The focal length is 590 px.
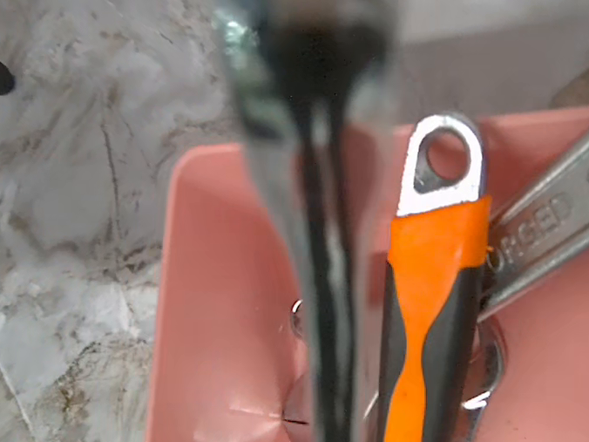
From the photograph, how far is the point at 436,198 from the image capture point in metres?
0.161

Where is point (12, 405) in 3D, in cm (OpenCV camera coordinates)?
(-16.7, 10.3, 36.3)

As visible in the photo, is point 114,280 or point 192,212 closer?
point 192,212

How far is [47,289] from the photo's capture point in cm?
36.5

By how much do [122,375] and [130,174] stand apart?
0.105 metres

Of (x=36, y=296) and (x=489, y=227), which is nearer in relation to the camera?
(x=489, y=227)

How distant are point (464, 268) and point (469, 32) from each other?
133mm

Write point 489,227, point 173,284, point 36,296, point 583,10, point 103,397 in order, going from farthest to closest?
point 36,296 → point 103,397 → point 583,10 → point 173,284 → point 489,227

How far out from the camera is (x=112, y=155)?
0.356m

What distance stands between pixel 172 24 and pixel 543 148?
25.0 cm

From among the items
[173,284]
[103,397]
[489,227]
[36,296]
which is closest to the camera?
[489,227]

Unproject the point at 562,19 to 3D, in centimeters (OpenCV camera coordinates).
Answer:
(11.0, -7.7, 23.3)

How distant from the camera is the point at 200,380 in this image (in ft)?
0.706

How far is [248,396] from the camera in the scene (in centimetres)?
23.6

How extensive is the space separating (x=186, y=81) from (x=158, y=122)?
0.091 ft

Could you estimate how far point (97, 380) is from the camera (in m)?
0.332

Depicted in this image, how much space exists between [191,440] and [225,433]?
0.060ft

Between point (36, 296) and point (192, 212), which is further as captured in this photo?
point (36, 296)

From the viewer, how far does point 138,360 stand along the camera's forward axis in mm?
320

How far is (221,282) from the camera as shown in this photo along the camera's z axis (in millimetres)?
226

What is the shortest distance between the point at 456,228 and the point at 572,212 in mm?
30

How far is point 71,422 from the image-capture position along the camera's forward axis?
33.7 centimetres

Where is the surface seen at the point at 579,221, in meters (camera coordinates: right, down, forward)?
(0.074, 0.000, 0.145)
